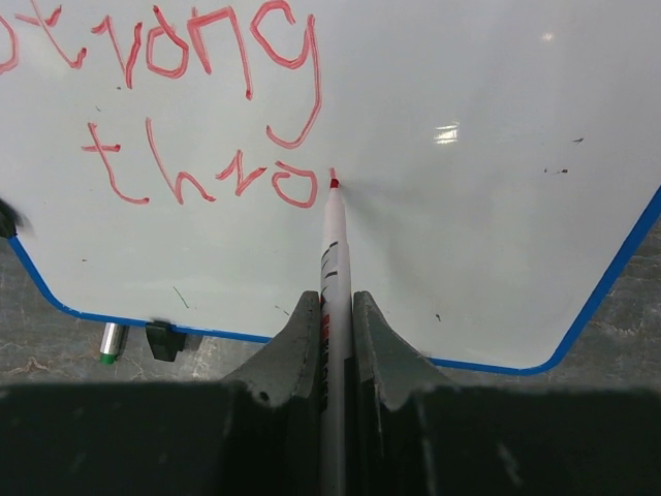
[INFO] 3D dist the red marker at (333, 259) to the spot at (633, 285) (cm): 22.1
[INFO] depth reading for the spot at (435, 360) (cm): 24.8
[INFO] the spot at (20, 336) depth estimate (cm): 31.2
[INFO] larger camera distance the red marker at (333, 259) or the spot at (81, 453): red marker at (333, 259)
